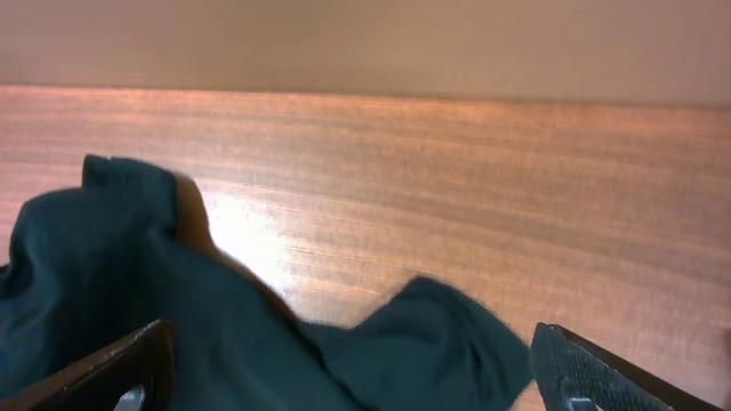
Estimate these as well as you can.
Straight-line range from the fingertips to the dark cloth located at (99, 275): 33.5 centimeters.
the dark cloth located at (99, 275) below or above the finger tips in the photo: Above.
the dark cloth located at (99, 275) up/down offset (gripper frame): 12.5 centimeters down.
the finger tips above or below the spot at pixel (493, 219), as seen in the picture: Below.
